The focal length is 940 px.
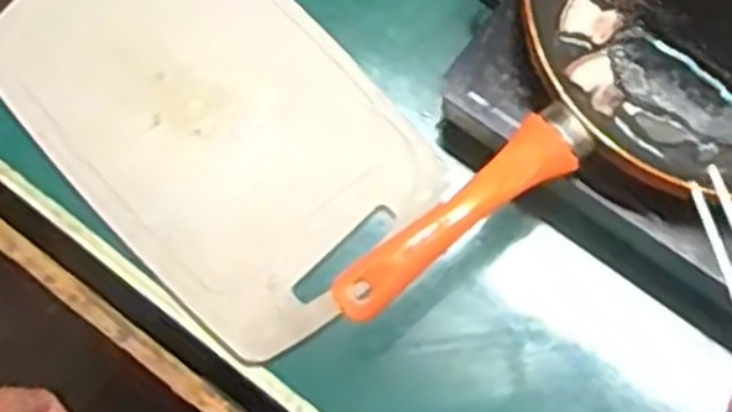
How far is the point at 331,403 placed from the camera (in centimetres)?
67.1

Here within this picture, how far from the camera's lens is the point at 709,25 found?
643mm

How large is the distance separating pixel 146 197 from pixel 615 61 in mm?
351

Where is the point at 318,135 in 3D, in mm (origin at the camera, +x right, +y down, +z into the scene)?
(-35, -54, 706)

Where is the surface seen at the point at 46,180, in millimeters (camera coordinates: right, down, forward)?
(-232, -21, 714)

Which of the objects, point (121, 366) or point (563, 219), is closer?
point (563, 219)

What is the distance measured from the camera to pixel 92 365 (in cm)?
155.7

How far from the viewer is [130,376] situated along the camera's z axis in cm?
154.5

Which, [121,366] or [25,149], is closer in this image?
[25,149]

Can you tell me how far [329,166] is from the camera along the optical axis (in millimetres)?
701

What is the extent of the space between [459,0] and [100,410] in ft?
3.47

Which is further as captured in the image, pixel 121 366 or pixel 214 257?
pixel 121 366

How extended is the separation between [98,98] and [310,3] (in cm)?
17.9

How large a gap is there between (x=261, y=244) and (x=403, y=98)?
0.503 feet

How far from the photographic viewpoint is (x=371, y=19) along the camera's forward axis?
742 mm

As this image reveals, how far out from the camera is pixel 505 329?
678 millimetres

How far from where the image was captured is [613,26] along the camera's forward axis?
645mm

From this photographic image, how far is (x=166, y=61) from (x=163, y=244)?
14.0cm

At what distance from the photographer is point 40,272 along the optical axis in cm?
75.5

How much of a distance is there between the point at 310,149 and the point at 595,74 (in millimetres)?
216

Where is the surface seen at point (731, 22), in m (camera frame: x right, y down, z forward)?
(0.261, -0.130, 0.643)
